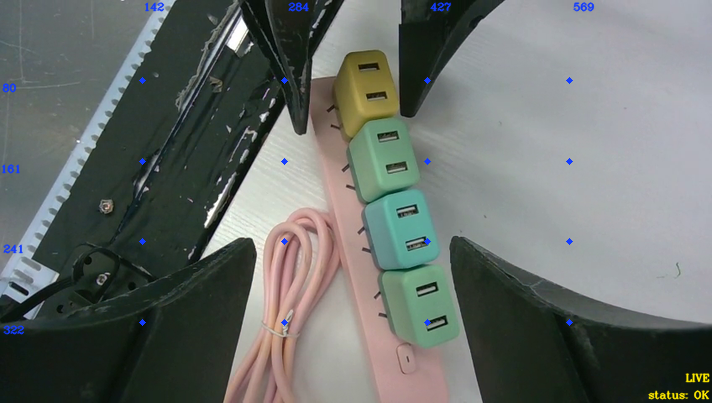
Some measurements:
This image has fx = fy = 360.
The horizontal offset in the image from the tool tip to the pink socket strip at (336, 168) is 1 cm to the left.
